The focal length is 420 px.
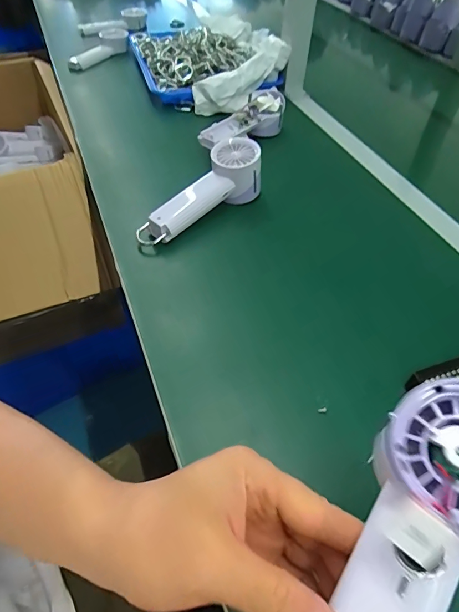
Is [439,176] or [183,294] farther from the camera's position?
[439,176]

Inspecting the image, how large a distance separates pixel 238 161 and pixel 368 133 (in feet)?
2.886

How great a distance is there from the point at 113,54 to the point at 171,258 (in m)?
0.671

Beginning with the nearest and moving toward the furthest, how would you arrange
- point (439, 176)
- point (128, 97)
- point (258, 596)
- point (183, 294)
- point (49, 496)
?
point (258, 596), point (49, 496), point (183, 294), point (128, 97), point (439, 176)

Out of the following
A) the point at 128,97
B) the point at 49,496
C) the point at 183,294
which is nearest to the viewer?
the point at 49,496

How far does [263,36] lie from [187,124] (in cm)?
27.4

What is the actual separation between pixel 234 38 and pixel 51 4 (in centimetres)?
84.3

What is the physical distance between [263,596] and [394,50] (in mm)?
1375

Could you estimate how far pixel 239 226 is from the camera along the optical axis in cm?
53.3

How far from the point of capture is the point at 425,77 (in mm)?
1086

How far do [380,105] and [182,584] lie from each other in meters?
1.288

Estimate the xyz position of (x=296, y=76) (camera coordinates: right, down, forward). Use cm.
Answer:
(12.6, -43.2, 78.3)

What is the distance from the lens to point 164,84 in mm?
787

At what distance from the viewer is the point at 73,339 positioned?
0.965 m

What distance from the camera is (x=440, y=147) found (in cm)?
107.0

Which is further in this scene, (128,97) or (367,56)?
(367,56)

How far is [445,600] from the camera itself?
0.175 m

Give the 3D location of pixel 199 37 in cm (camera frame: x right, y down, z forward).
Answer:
(-6.0, -53.1, 82.4)

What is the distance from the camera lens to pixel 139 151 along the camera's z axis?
2.416 feet

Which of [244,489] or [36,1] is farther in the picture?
[36,1]

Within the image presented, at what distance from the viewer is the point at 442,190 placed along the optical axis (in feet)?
3.706

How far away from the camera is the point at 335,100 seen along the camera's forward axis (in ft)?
3.940

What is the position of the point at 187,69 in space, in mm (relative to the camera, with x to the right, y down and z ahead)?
(-78, -443, 778)
